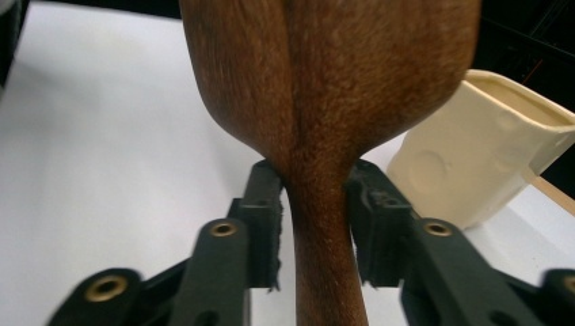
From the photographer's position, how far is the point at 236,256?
6.0cm

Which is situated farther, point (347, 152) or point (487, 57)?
point (487, 57)

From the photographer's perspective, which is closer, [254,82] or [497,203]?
[254,82]

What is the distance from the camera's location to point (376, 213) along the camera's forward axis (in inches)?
2.87

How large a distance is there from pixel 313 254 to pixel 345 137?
0.117 feet

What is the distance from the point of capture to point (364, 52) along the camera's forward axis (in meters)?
0.080

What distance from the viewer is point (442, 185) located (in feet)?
0.719

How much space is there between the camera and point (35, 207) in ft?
0.548

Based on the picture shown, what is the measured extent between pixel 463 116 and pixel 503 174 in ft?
0.152

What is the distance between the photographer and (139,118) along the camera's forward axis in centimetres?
24.9

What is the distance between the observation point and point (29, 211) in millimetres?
164

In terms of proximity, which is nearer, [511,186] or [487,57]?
[511,186]

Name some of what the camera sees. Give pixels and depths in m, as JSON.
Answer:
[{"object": "cup", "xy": [475, 156], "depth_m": 0.197}]

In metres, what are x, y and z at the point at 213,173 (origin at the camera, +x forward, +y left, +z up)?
(0.226, 0.056, -0.007)

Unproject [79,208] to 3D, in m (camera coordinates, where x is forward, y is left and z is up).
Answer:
(0.174, 0.123, -0.027)

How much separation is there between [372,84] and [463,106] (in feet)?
0.499

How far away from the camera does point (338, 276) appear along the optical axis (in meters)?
0.084
